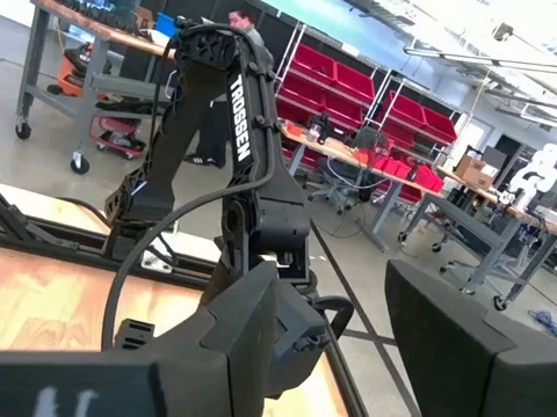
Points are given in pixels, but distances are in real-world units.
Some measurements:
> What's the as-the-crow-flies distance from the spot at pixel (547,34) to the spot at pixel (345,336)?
4.42 m
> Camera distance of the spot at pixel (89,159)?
2.87 m
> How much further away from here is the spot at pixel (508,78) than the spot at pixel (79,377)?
4.99 m
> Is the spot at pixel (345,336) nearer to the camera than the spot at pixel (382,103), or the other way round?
the spot at pixel (345,336)
